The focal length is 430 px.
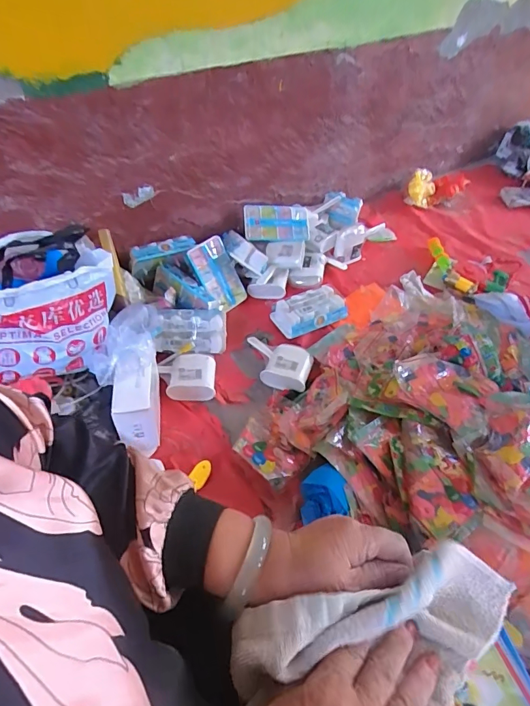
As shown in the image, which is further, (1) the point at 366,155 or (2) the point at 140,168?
(1) the point at 366,155

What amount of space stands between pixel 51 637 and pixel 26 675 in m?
0.017

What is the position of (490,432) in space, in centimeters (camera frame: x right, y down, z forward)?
(43.0, 15.1, 81.7)

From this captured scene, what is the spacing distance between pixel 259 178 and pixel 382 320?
53.1 centimetres

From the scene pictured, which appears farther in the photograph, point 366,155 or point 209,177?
point 366,155

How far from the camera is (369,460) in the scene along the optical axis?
825mm

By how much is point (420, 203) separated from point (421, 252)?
29.0cm

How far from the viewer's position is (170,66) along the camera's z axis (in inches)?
32.88

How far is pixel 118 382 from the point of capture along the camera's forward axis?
0.818m

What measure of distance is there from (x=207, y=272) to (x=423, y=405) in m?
0.612

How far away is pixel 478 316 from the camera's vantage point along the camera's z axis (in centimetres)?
113.8

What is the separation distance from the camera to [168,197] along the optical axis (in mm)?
1071

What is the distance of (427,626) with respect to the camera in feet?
0.994

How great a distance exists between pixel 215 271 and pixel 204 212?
17.9cm

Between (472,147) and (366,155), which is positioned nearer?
(366,155)

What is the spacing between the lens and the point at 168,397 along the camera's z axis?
96.8 cm

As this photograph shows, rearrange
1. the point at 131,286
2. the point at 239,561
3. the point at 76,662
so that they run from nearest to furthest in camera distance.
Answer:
the point at 76,662
the point at 239,561
the point at 131,286

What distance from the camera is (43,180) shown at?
0.924m

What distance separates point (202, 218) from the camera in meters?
1.175

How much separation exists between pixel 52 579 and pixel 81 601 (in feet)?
0.054

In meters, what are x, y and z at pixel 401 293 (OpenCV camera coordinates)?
(0.379, -0.166, 1.193)

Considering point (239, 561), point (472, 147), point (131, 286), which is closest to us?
point (239, 561)

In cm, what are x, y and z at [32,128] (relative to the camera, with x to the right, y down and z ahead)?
(-45.9, -44.4, 84.8)
